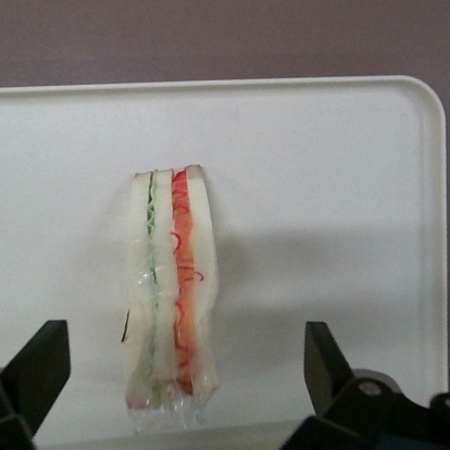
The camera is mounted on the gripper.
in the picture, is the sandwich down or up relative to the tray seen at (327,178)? down
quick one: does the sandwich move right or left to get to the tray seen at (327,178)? right
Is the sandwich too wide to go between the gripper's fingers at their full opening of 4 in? nope
